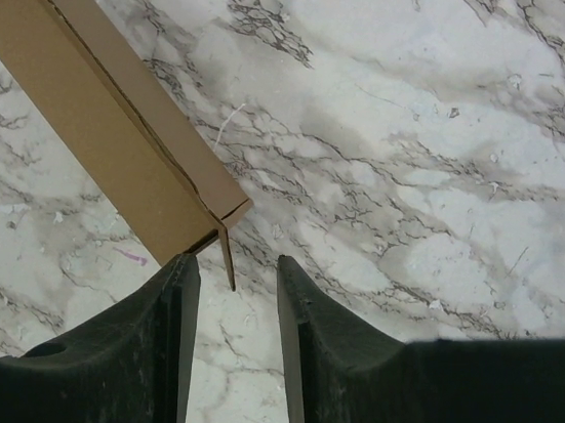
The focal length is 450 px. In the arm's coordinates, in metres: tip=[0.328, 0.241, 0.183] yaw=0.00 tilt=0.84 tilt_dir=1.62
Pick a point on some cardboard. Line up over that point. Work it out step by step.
Cardboard: pixel (93, 89)
Where the gripper would land: (259, 226)
Offset right in the picture ≈ -0.061 m
Offset up in the picture ≈ 0.067 m
Picture right, in the arm's axes = (cos(yaw), sin(yaw)) = (cos(0.00), sin(0.00)) = (1.000, 0.000)
Picture up, in the arm's axes = (-sin(yaw), cos(yaw)) = (0.000, 1.000)
Move = offset right × picture right + offset up × picture up = -0.061 × (1.000, 0.000) + 0.067 × (0.000, 1.000) = (-0.061, 0.067) m
Target = tip + move = (0.328, 0.241) + (-0.061, 0.067) = (0.267, 0.308) m
Distance to move = √((-0.061)² + 0.067²) = 0.091 m
Already lined up (within 0.02 m)? 0.091 ≥ 0.02, so no
